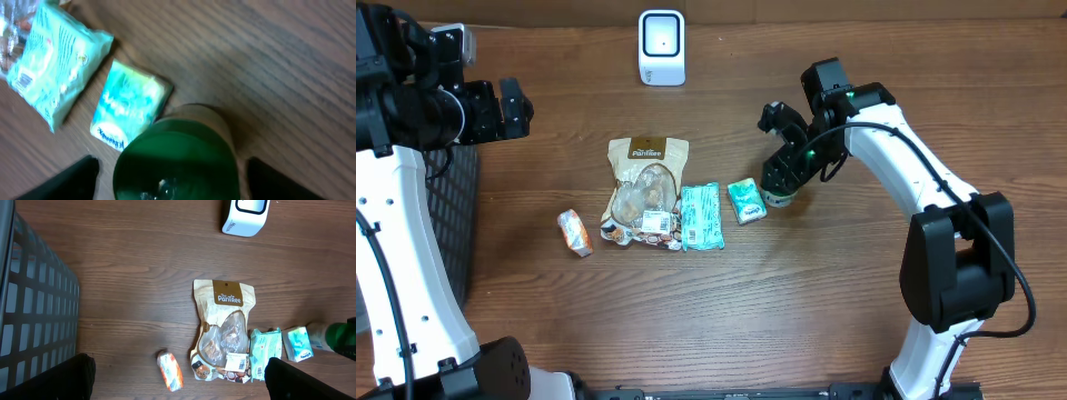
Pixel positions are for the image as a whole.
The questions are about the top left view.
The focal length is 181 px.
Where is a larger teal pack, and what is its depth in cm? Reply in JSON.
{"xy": [53, 61], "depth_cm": 17.0}
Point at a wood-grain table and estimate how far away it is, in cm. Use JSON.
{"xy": [289, 66], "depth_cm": 14.4}
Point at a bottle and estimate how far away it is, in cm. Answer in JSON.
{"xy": [178, 150], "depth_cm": 8.5}
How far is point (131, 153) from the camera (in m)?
0.089
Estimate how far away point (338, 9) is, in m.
0.132
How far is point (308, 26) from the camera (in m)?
0.138
